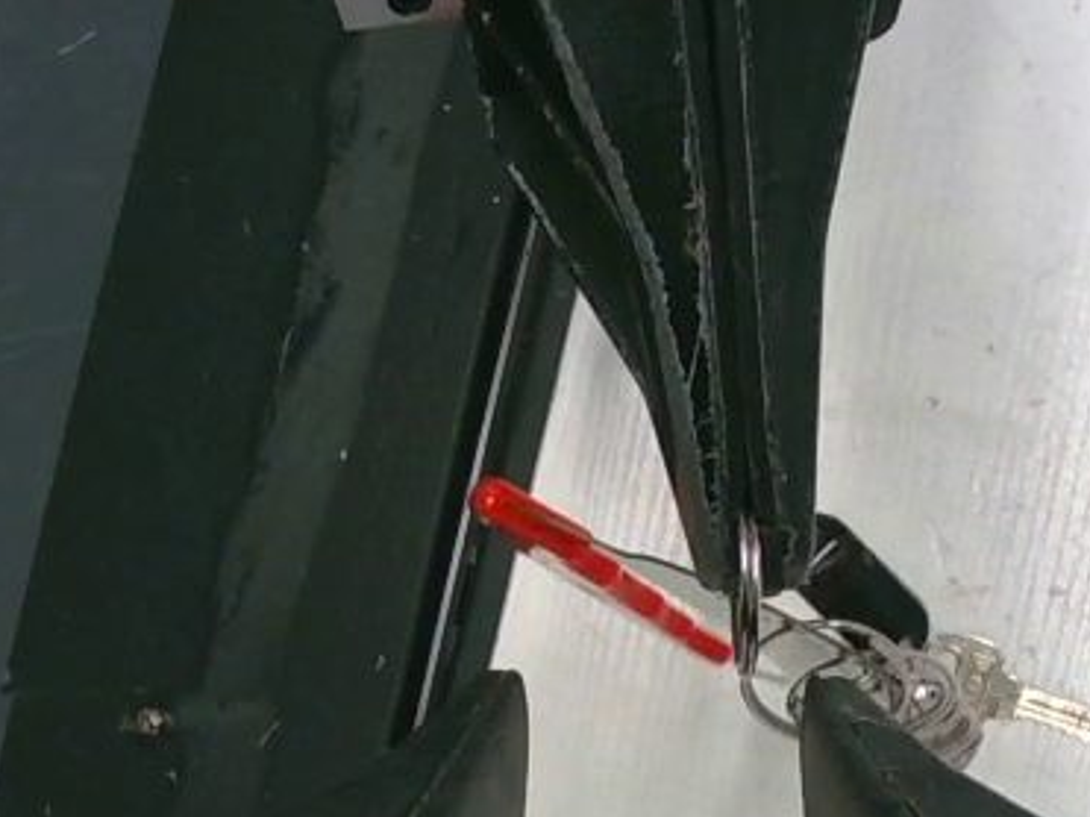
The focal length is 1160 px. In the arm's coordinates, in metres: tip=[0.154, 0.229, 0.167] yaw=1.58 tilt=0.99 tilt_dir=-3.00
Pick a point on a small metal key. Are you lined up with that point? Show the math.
Small metal key: at (971, 656)
Where the gripper would land if lowered straight down: (788, 692)
Offset right in the image: about 0.049 m
Offset up in the image: about 0.010 m
Image right, in the arm's axes = (cos(yaw), sin(yaw)) = (cos(1.58), sin(1.58)) = (-0.009, 1.000)
Image up, in the arm's axes = (-sin(yaw), cos(yaw)) = (-1.000, -0.009)
Move = offset right * image right + offset up * image up = 0.049 * (-0.009, 1.000) + 0.010 * (-1.000, -0.009) = (-0.010, 0.049) m
New position = tip + move = (0.154, 0.229) + (-0.010, 0.049) = (0.144, 0.278) m
Length of the move = sqrt((-0.010)^2 + 0.049^2) = 0.050 m
Lined up (within 0.02 m)? 0.050 >= 0.02, so no
